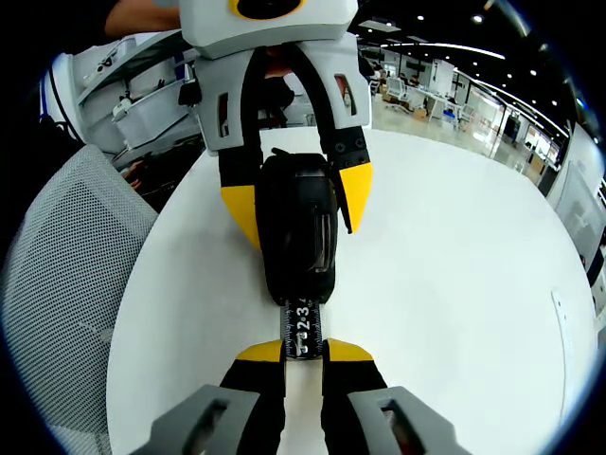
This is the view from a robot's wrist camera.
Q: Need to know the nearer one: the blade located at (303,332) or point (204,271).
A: blade located at (303,332)
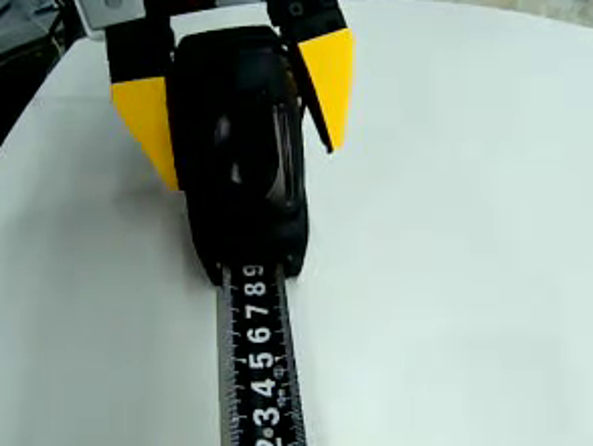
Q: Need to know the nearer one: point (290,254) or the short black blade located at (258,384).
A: short black blade located at (258,384)
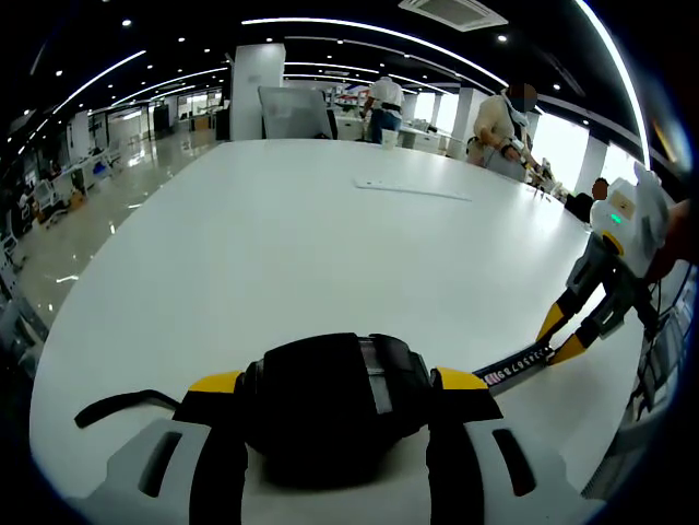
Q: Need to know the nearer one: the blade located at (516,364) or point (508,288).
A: blade located at (516,364)
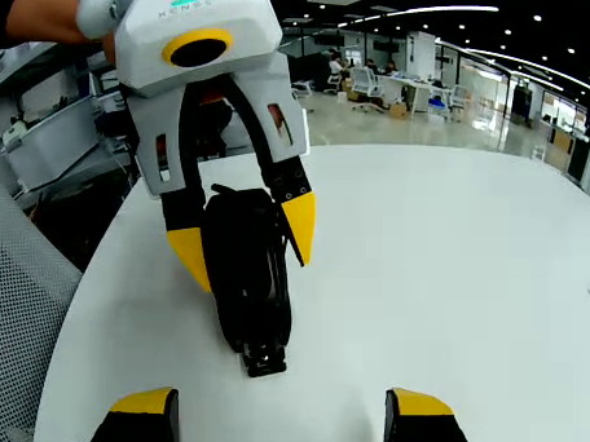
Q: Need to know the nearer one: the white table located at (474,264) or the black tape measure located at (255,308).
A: black tape measure
